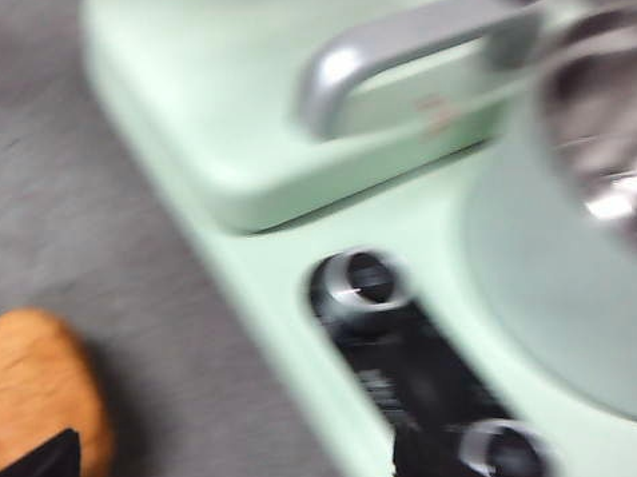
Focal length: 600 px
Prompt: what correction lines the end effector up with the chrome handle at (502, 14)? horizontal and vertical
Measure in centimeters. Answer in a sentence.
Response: To center the chrome handle on the tool axis, the gripper moves 11.4 cm to the right and 9.4 cm up.

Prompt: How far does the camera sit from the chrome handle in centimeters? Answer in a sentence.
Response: Measured from the camera, the chrome handle is 26.0 cm away.

